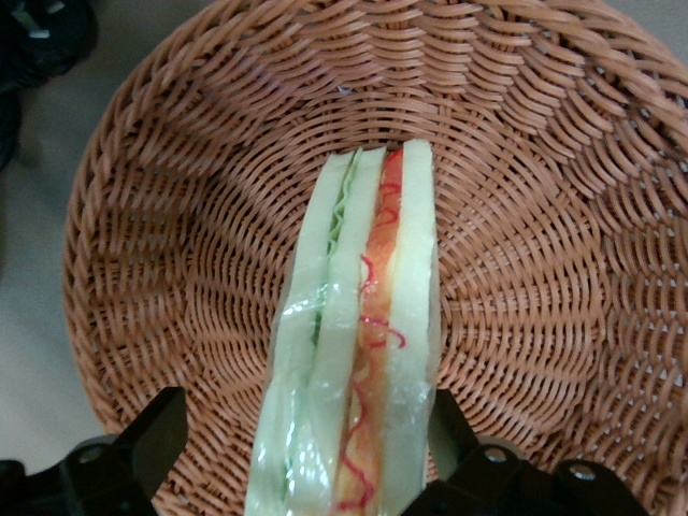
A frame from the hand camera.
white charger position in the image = Not in this picture.
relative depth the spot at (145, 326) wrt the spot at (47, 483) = 5 inches.
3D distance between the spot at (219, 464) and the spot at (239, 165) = 7 inches.
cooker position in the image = Not visible.
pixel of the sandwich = (355, 356)
